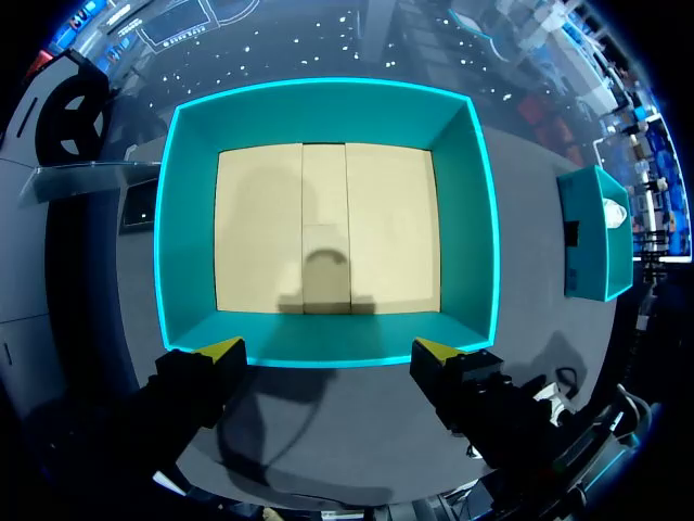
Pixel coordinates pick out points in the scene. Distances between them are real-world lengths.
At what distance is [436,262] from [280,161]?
28.9 centimetres

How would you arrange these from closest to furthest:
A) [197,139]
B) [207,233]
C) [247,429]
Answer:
[197,139]
[207,233]
[247,429]

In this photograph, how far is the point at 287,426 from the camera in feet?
1.11

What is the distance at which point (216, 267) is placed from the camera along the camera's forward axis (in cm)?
32.7

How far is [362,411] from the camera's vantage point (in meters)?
0.34

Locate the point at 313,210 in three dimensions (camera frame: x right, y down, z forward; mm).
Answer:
(-34, -71, 329)

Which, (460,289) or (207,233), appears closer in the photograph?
(460,289)

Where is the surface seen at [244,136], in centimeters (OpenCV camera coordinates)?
(-13.9, -18.3, 28.9)

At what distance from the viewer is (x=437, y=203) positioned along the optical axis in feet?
1.10

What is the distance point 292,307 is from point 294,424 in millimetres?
236

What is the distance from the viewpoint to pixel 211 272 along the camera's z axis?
32.0cm

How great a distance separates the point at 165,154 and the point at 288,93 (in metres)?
0.16

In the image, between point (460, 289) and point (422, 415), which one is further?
point (422, 415)

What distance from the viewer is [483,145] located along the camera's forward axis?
0.20 m

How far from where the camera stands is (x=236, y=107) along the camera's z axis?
22.1 centimetres

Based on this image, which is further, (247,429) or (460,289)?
(247,429)

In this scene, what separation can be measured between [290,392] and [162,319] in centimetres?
24.3

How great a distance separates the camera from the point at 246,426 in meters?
0.34

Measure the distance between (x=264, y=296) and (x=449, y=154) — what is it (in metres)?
0.34

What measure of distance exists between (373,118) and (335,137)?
71mm

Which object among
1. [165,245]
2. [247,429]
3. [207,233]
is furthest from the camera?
[247,429]

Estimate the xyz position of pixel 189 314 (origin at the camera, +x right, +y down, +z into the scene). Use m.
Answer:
(-0.194, 0.073, 0.250)

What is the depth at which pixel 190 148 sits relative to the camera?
238 mm
